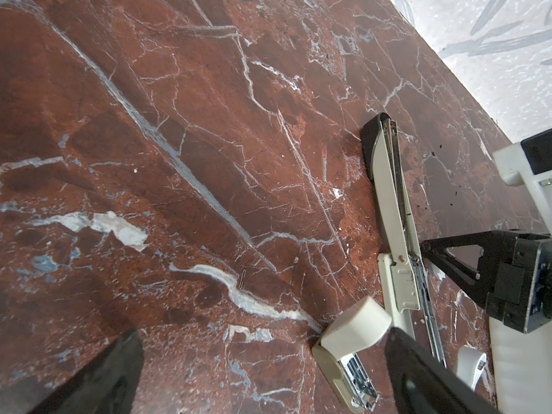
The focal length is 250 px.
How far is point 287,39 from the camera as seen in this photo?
10.06 inches

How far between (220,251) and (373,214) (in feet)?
0.561

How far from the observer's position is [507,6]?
41.0cm

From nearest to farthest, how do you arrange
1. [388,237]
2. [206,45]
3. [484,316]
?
[206,45]
[388,237]
[484,316]

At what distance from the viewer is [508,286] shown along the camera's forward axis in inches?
8.10

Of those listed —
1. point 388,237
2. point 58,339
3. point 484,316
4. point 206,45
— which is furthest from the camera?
point 484,316

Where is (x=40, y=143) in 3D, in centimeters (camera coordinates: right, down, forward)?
(-13.2, -3.3, 13.0)

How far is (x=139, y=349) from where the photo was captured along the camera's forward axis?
3.68 inches

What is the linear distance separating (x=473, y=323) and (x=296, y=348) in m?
0.266

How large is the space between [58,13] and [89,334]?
0.602 ft

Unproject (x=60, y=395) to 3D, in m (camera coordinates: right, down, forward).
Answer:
(-0.055, 0.045, 0.061)

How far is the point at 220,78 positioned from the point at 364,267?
0.206 m

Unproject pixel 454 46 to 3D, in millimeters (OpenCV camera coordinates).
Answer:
(329, -280, 471)

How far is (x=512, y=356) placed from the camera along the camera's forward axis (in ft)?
0.978

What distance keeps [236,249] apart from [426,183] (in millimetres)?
282

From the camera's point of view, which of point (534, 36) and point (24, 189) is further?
point (534, 36)

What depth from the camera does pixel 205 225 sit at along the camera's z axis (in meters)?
0.170

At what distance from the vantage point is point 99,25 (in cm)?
15.9

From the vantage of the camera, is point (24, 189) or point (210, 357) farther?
point (210, 357)

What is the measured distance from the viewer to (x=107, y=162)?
0.146m

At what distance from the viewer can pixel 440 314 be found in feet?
0.948

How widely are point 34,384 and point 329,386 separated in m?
0.182

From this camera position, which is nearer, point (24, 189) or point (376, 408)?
point (24, 189)
